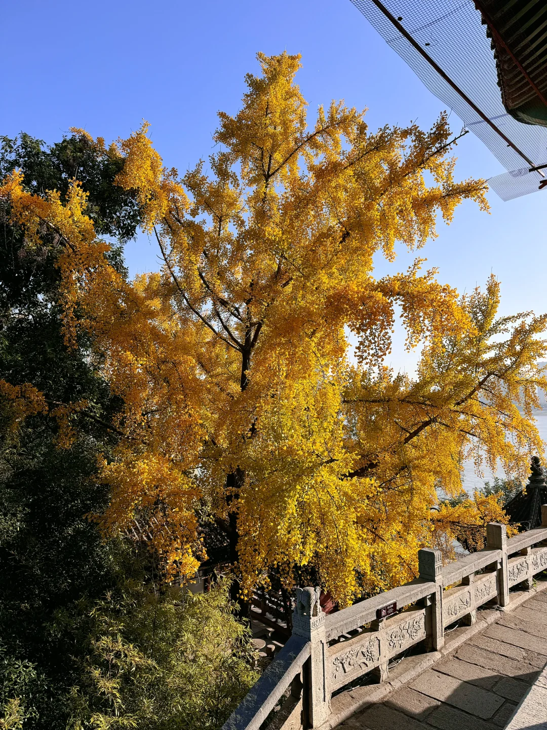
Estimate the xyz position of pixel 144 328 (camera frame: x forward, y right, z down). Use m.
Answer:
(7.57, -2.26, -0.64)

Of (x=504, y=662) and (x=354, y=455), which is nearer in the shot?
(x=504, y=662)

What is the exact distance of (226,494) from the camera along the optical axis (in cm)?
823

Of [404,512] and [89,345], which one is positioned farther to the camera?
[89,345]

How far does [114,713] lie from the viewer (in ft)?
15.6

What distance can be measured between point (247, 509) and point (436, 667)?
3.16 m

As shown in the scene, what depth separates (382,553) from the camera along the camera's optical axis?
7.39 metres

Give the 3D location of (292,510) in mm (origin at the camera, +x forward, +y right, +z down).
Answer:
(5789, 261, 1945)

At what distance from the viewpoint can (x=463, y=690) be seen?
4309 mm

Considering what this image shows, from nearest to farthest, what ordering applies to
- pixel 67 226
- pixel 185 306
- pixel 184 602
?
pixel 184 602
pixel 67 226
pixel 185 306

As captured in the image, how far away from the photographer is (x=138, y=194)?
1116 cm

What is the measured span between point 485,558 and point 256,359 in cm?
488

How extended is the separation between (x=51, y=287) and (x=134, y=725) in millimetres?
8863

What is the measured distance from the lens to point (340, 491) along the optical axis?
6488 mm

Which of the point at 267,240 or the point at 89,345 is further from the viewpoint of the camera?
the point at 89,345

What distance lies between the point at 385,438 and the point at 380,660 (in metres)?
4.36

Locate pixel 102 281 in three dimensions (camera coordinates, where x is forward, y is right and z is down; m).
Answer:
(7.78, -3.09, -1.51)

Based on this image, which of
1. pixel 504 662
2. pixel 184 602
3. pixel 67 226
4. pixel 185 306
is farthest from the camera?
pixel 185 306

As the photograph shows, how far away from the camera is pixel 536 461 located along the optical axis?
10.2 m

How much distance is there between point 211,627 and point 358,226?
6.19m

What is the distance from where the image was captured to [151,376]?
8.00 metres

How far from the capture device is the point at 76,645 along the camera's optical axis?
6.03 metres

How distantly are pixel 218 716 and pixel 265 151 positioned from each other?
30.8 feet
